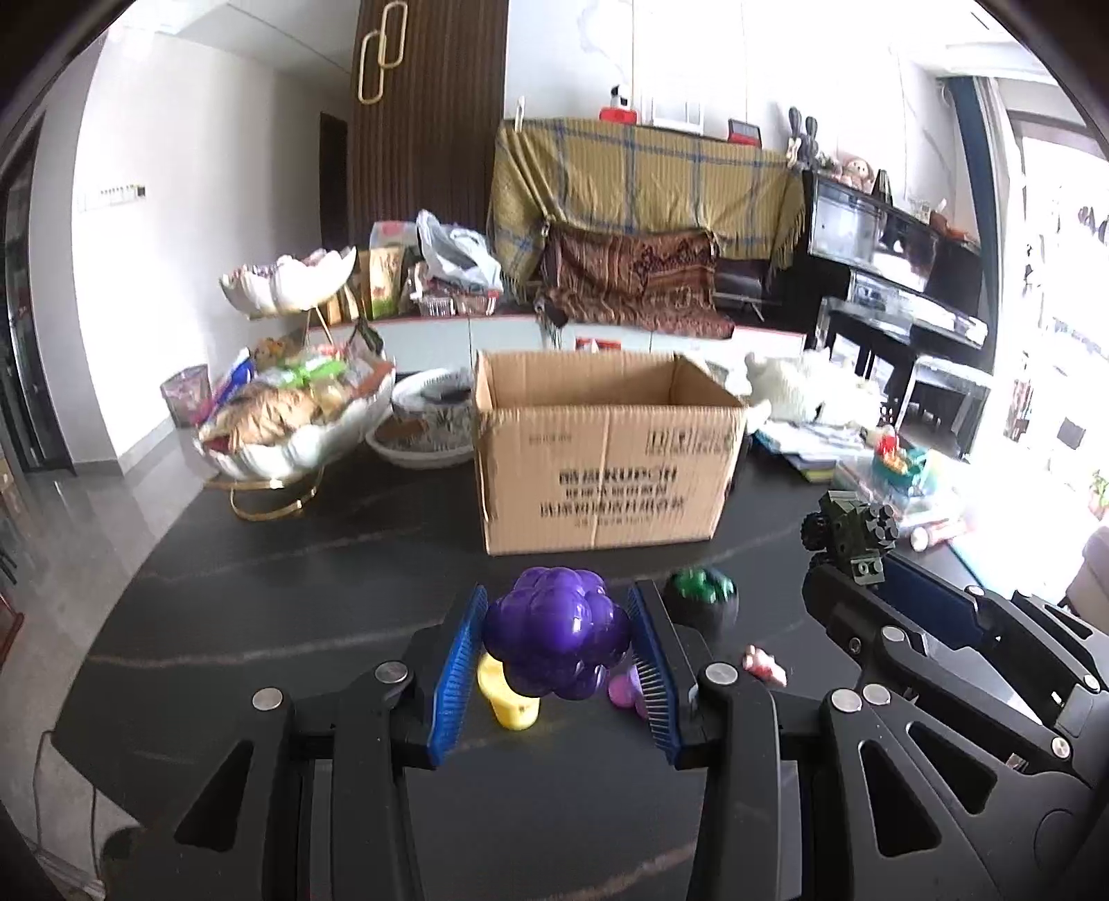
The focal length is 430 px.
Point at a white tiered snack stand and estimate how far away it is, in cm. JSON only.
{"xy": [292, 416], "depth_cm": 38.1}
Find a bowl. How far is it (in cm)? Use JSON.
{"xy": [430, 430], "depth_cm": 52.0}
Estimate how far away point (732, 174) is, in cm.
126.2
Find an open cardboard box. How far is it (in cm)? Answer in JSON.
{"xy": [604, 451], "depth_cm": 34.6}
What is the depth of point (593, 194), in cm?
133.7
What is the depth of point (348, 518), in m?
0.441
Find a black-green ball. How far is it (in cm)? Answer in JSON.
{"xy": [701, 597], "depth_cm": 29.0}
